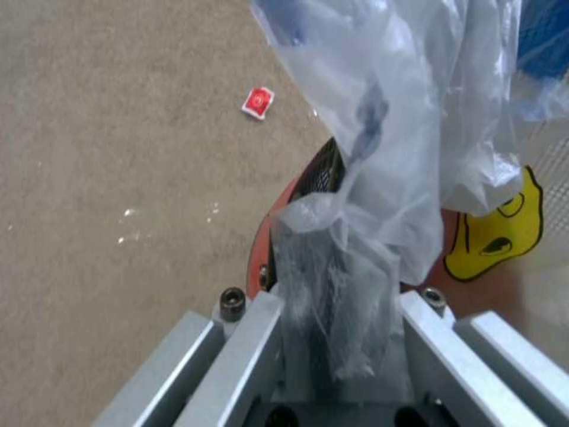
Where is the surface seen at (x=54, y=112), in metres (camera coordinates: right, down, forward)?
(-0.365, -0.120, 0.458)

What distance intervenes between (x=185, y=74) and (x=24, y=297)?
355 mm

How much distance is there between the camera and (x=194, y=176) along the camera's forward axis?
1.586 ft

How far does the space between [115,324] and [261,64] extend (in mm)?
431

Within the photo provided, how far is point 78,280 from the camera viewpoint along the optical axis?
0.40 m

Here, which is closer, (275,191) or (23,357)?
(23,357)

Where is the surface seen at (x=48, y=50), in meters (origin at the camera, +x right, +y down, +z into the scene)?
(-0.399, -0.207, 0.486)

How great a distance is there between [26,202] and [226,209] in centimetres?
28.1

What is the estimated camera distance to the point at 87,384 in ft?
1.20

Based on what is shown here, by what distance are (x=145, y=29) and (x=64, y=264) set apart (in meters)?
0.35

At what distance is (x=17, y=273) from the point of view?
382mm

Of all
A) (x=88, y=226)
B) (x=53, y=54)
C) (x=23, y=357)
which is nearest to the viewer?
(x=23, y=357)

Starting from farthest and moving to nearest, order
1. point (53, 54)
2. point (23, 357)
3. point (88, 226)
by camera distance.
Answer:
point (53, 54), point (88, 226), point (23, 357)

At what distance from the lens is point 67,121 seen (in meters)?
0.46

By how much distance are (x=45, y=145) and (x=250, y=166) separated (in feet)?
1.03

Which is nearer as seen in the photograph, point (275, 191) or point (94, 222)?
point (94, 222)

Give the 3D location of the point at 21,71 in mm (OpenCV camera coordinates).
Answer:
(-424, -172, 464)

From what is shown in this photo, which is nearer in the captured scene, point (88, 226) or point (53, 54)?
point (88, 226)

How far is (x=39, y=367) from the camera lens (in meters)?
0.36

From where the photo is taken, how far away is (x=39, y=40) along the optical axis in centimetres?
48.7

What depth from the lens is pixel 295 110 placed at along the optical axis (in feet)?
1.89

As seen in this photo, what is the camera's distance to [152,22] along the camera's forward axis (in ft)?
1.82
